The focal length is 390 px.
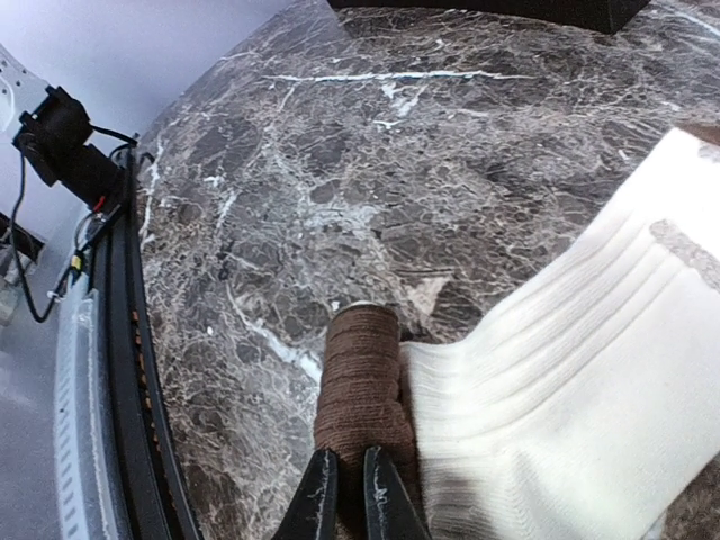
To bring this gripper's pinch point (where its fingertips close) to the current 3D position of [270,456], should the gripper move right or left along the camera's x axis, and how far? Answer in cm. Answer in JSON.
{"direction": "left", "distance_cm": 2.9}

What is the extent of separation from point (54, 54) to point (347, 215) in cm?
63.9

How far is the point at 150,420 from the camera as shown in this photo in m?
0.17

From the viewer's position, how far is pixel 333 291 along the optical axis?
151 mm

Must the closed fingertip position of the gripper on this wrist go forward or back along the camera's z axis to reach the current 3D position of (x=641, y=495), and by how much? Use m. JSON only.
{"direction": "back", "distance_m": 0.029}

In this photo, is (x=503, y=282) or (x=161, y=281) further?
(x=161, y=281)

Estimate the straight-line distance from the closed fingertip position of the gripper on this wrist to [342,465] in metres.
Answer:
0.007

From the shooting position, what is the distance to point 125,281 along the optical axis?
262 millimetres

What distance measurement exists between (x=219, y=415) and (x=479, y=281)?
0.376 feet

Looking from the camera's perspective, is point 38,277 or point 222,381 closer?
point 222,381

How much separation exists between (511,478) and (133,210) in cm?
38.1

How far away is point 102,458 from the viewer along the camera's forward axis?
166mm

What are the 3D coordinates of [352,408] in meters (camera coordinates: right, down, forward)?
(0.001, 0.036, 0.096)

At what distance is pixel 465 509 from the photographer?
0.09m

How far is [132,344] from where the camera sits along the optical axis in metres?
0.21

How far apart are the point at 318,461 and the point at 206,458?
0.265 feet

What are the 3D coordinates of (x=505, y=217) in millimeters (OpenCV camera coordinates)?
(55, -19, 129)

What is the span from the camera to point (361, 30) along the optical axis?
0.968 feet

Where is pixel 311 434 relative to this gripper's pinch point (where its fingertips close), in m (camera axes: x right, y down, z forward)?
(-0.014, 0.004, 0.029)

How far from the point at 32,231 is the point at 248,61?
20.14 inches

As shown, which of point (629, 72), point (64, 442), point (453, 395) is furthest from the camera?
point (64, 442)

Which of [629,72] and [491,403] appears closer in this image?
[491,403]

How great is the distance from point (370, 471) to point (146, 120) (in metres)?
0.70

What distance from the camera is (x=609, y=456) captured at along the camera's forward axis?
74 millimetres

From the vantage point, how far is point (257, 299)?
0.17 metres

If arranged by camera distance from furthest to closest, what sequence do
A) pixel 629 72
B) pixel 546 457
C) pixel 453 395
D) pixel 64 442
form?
pixel 64 442, pixel 629 72, pixel 453 395, pixel 546 457

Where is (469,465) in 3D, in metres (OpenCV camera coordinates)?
(0.032, 0.052, 0.092)
